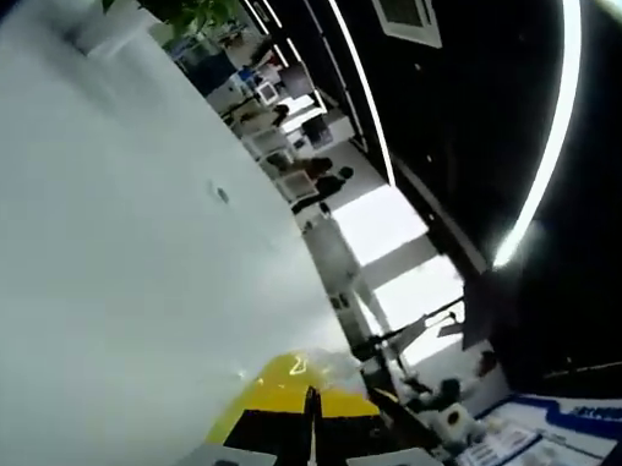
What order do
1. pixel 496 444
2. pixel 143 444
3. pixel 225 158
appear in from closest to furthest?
pixel 143 444, pixel 225 158, pixel 496 444

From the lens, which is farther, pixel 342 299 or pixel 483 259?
pixel 483 259

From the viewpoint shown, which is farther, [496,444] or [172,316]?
[496,444]

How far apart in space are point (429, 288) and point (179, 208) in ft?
17.131

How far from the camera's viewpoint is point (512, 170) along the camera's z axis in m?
2.278

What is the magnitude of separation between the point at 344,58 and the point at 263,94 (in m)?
2.431

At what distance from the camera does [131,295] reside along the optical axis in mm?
197

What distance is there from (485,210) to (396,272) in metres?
2.381

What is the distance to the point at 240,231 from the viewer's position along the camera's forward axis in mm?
552

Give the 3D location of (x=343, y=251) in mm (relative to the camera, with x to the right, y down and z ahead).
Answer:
(228, 128, 1812)

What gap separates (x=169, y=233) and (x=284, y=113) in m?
2.756

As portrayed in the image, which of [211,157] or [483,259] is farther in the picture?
[483,259]

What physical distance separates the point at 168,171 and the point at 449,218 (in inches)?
187.11

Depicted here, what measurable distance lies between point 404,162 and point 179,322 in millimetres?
5573

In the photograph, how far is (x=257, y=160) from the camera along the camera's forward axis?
302.6 centimetres

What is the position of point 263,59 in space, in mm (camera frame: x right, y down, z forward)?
(-488, -1840, 2243)

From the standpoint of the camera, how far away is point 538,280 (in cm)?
239.1

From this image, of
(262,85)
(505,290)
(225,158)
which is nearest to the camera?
(225,158)

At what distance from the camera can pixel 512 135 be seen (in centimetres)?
198.5

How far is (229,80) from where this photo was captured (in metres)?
2.519

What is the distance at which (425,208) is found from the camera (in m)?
5.334

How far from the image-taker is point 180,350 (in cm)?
21.8

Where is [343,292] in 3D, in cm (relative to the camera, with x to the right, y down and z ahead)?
(33.5, 61.5, 261.2)
